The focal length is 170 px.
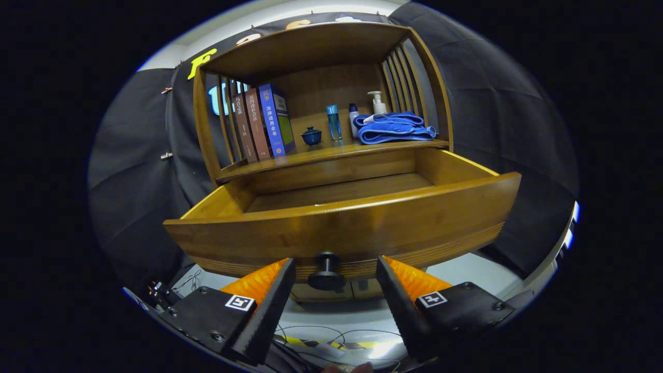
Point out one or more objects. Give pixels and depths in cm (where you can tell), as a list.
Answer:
- folded blue towel (394, 128): 32.3 cm
- tall blue glass (334, 123)
- worktop (331, 151)
- dark round knob (326, 273): 12.0 cm
- wooden drawer (352, 228): 14.1 cm
- dark blue bowl (312, 136): 50.5 cm

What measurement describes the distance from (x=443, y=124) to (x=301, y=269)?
395 mm

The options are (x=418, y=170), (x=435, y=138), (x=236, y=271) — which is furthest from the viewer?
(x=418, y=170)

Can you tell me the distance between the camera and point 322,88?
519 mm

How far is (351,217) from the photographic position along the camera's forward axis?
13.7cm

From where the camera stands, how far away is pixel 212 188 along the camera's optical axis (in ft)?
3.264

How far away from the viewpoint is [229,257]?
0.549ft

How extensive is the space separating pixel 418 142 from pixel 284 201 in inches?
13.38

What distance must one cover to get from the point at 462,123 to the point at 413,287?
3.141 ft

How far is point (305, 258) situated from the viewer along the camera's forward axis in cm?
15.8

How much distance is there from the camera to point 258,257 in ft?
0.531

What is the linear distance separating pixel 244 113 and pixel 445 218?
0.547 meters

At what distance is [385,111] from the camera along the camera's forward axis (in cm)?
48.4

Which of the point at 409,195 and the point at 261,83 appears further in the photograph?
the point at 261,83

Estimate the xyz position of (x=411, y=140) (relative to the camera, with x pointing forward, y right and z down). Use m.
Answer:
(0.340, 0.171, -0.138)

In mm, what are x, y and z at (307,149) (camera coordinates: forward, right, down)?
(451, -76, -138)

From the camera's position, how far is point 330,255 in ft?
0.504
